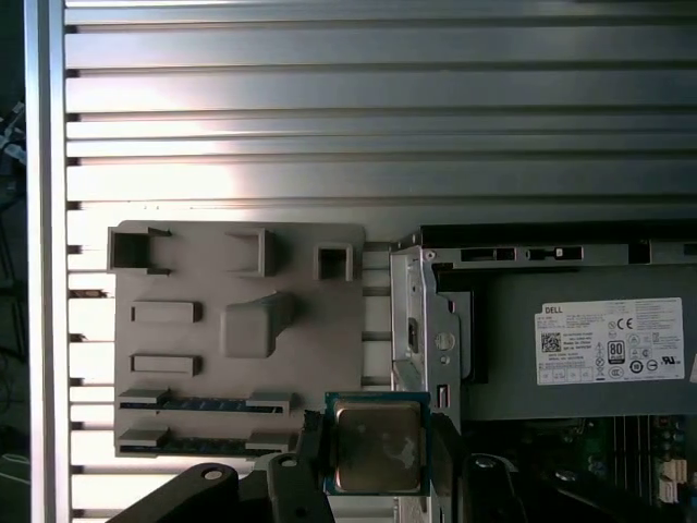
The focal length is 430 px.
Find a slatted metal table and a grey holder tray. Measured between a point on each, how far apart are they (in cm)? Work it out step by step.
Slatted metal table: pixel (328, 109), depth: about 38.1 cm
Grey holder tray: pixel (234, 274), depth: about 36.9 cm
Gap in the image plane: about 16.6 cm
Depth gap = 38.1 - 36.9 = 1.2 cm
Distance = sqrt(gap in the image plane^2 + depth gap^2) = sqrt(16.6^2 + 1.2^2) = 16.6 cm
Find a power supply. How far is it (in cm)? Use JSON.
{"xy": [588, 343], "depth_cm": 22.3}
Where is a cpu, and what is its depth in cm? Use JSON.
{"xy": [378, 445], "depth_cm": 14.8}
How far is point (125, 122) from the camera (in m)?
0.38
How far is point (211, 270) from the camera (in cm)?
37.7
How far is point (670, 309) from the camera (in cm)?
22.3
